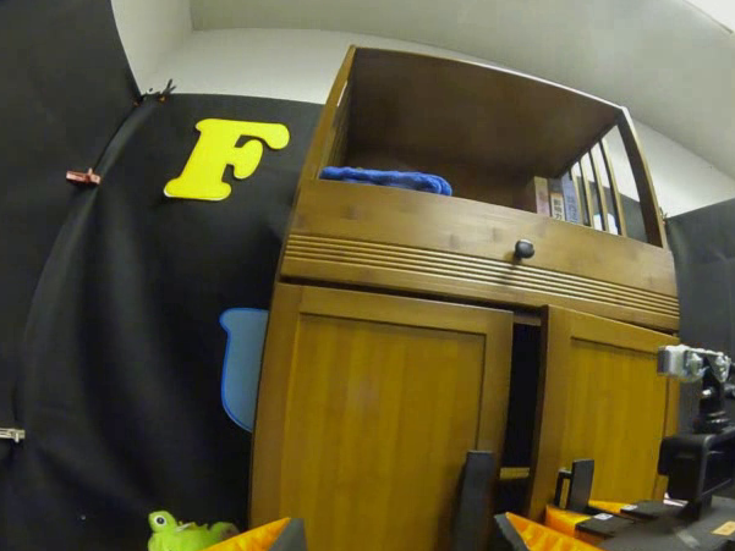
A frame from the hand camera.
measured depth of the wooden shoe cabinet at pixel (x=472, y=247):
474mm
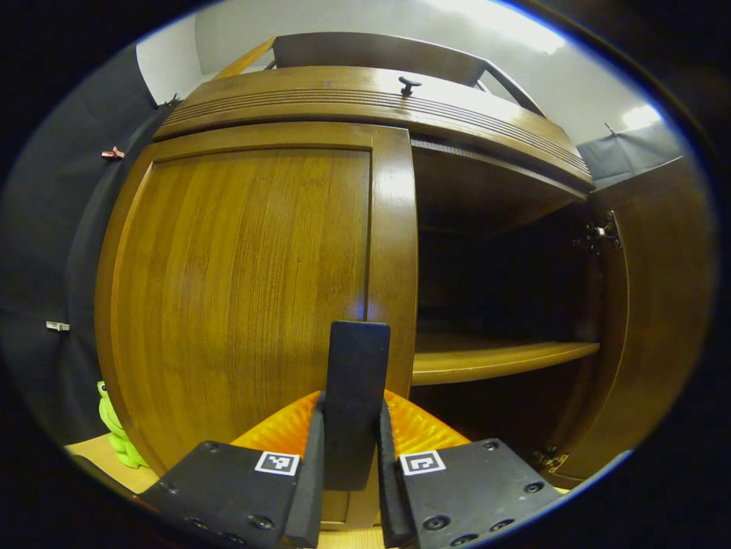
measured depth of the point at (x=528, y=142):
203mm
